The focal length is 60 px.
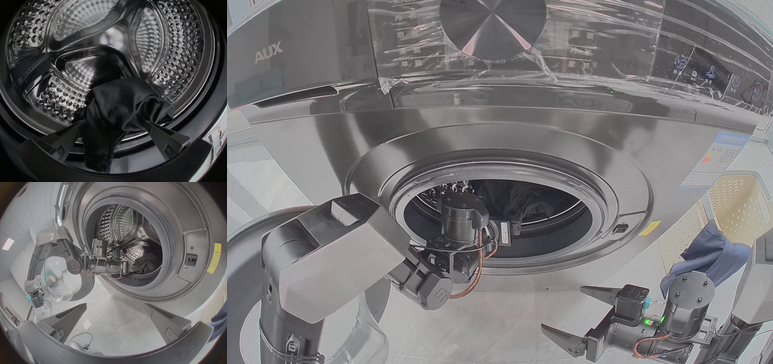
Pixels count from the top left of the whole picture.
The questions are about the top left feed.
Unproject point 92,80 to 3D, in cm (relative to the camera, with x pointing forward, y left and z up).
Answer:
(26.1, 9.0, 4.4)

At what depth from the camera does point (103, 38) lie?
5.78 inches

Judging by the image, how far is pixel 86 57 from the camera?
185mm

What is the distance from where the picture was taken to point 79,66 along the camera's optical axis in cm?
20.7

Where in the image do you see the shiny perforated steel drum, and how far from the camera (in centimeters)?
(94,47), 16.3 centimeters

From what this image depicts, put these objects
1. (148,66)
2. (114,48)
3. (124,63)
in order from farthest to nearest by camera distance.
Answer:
(148,66)
(124,63)
(114,48)

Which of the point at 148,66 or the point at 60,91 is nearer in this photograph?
the point at 60,91

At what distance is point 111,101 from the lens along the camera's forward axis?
0.13 m

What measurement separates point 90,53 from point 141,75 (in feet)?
0.74

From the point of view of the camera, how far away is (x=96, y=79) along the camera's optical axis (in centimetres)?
25.8

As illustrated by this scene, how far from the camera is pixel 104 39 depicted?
0.15 m

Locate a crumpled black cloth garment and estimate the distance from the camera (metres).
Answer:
[118,106], 0.113 metres

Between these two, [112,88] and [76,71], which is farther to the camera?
[76,71]

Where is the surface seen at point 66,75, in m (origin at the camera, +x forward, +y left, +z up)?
(0.211, 0.194, 0.064)

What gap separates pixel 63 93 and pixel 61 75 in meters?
0.08

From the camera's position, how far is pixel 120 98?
0.393 ft

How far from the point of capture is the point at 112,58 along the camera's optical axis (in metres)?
0.19

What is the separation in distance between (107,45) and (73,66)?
0.15 metres

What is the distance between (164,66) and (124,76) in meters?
0.18
